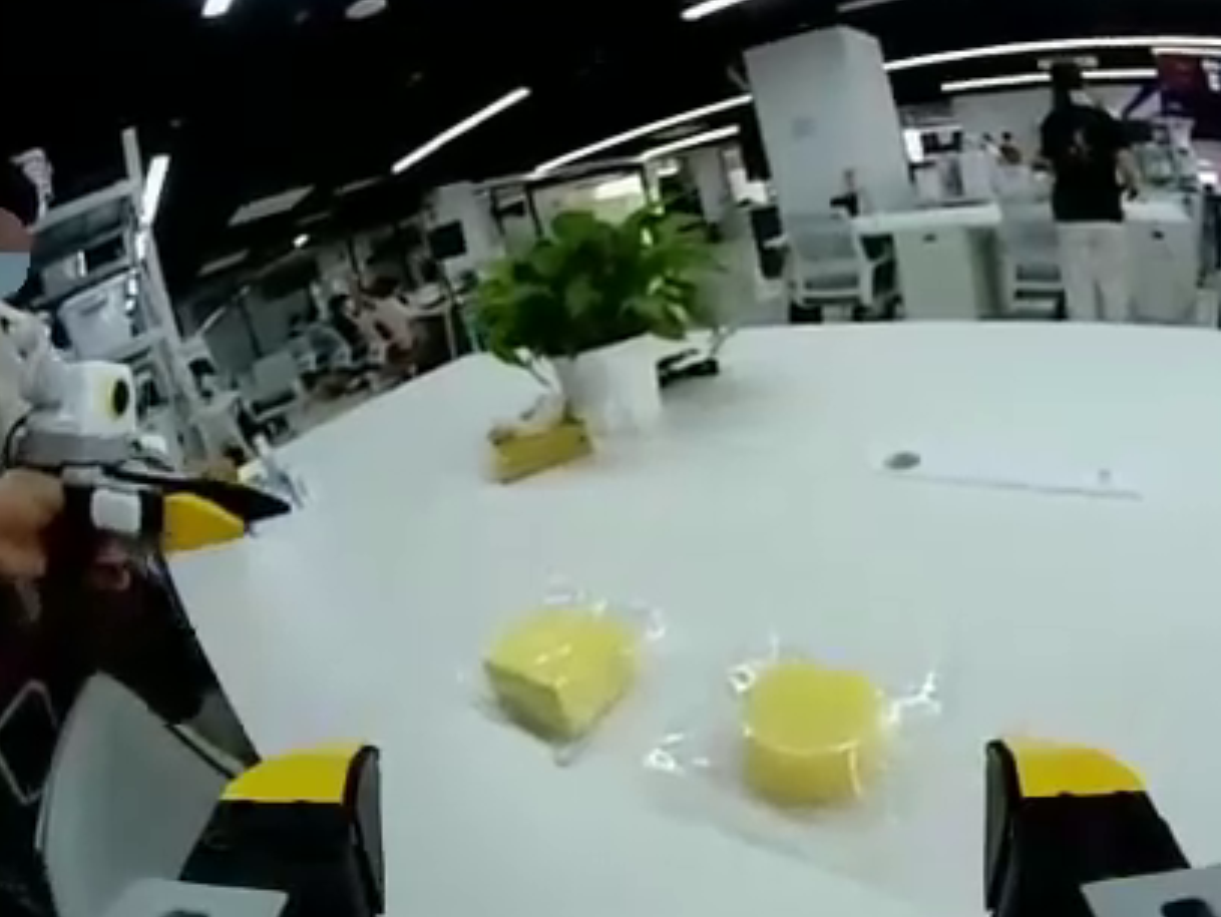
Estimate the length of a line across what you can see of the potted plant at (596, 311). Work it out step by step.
Physical span ≈ 29.8 cm
Opposite edges: (544, 380), (670, 215)
Span in pixels = sqrt((670 - 544)^2 + (380 - 215)^2) = 208 px
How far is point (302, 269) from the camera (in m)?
4.84
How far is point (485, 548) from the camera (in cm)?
67.4
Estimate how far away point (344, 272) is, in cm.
501.9
